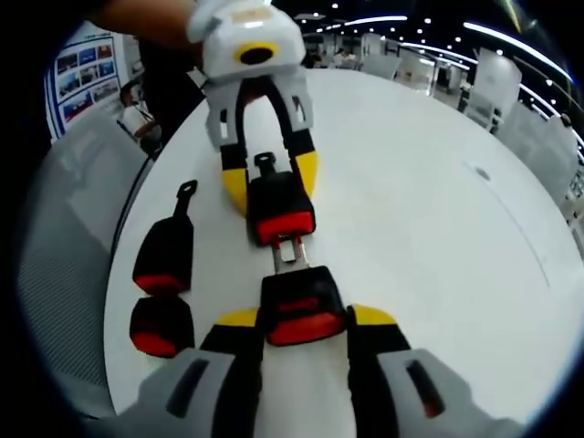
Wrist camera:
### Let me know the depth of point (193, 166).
Maybe 26.0 centimeters.

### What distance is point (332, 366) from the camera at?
Point (332, 366) sits about 10.0 centimeters away.

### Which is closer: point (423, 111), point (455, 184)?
That's point (455, 184).

